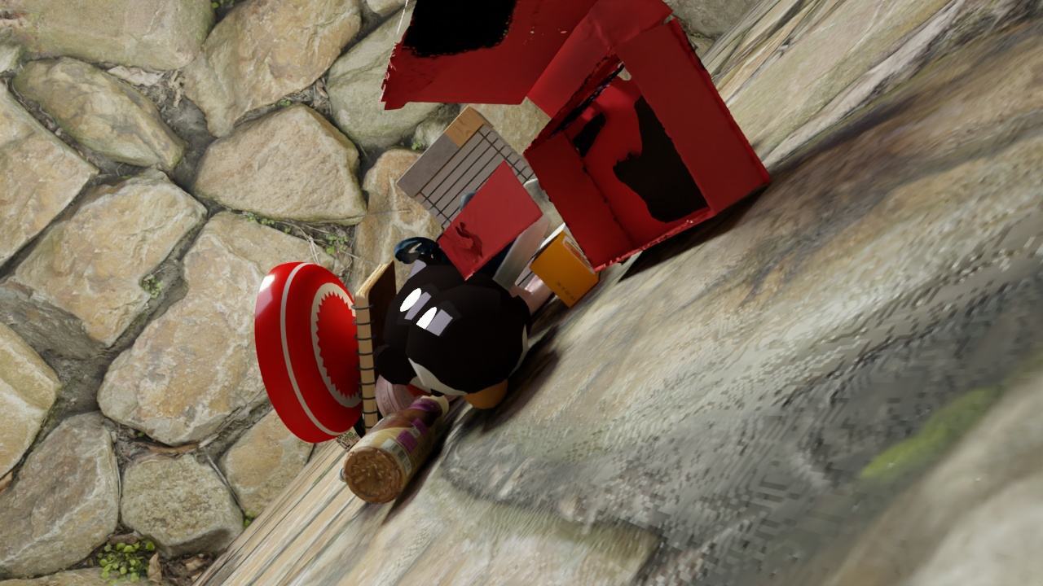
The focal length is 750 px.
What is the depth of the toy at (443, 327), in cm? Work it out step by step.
Edges: (386, 313), (527, 353)
True size: about 13.2 cm
Apparent size = sqrt((527 - 386)^2 + (353 - 313)^2) = 147 px
Distance = focal length * true size / apparent size = 750 * 13.2 / 147 = 67.3 cm
